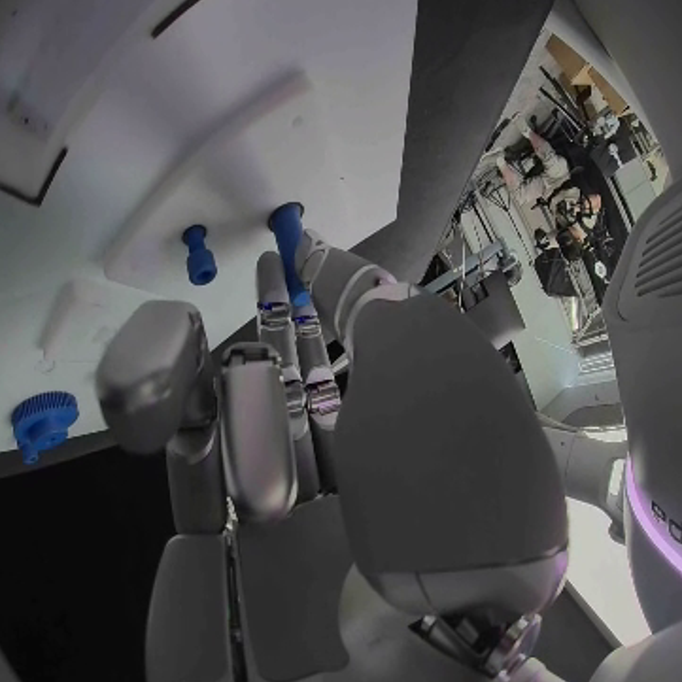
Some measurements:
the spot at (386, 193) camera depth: 0.19m
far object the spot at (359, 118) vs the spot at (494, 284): the spot at (494, 284)
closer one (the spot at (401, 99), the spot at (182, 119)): the spot at (182, 119)
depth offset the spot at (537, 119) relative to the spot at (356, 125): 1.50m
